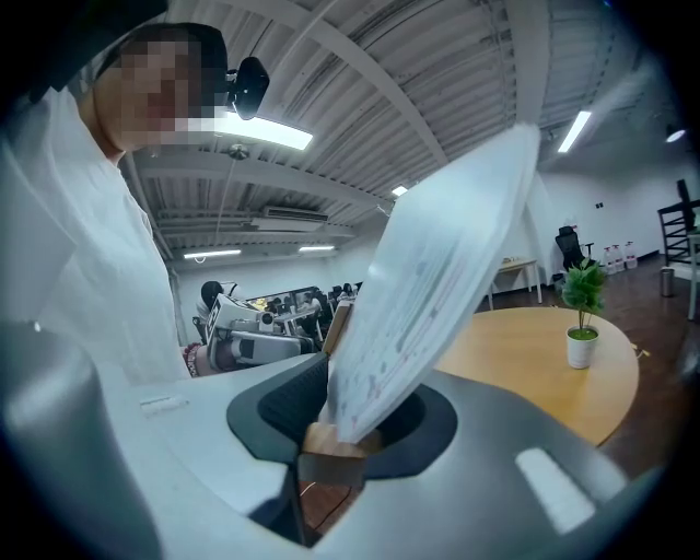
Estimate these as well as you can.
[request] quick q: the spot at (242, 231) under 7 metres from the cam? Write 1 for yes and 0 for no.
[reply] 1
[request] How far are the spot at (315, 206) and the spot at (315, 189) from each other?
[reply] 1.16 metres
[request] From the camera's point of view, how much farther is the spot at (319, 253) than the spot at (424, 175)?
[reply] 2.55 metres
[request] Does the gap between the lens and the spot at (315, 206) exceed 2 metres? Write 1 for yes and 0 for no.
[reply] 1
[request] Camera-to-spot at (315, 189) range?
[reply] 2.57 metres
